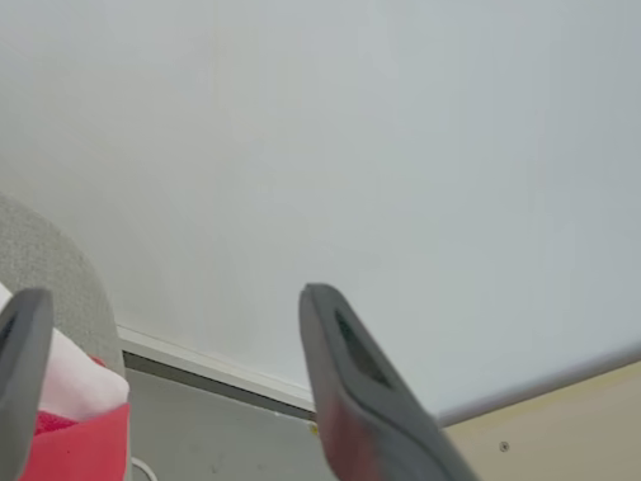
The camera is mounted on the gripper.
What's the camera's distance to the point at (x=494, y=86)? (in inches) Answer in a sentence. From where the picture was taken, the point at (x=494, y=86) is about 18.3 in away.
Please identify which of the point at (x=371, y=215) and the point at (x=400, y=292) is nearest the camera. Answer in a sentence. Out of the point at (x=371, y=215) and the point at (x=400, y=292), closest to the camera is the point at (x=371, y=215).
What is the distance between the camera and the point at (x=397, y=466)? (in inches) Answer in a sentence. The distance from the camera to the point at (x=397, y=466) comes out to 3.0 in.
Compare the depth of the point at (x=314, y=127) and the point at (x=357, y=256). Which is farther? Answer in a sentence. Checking the point at (x=314, y=127) against the point at (x=357, y=256), the farther from the camera turns out to be the point at (x=357, y=256).
